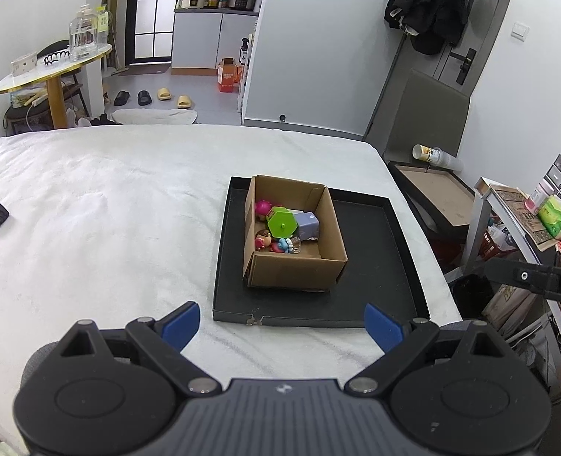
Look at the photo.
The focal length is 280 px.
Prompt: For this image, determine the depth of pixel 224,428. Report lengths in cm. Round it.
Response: 4cm

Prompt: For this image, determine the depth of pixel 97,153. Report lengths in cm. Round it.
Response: 65cm

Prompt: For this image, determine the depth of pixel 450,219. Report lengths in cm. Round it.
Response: 76cm

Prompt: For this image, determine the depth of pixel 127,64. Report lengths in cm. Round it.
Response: 247cm

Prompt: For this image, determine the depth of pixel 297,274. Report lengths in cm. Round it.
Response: 43cm

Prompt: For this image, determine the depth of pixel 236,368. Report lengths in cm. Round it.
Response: 37cm

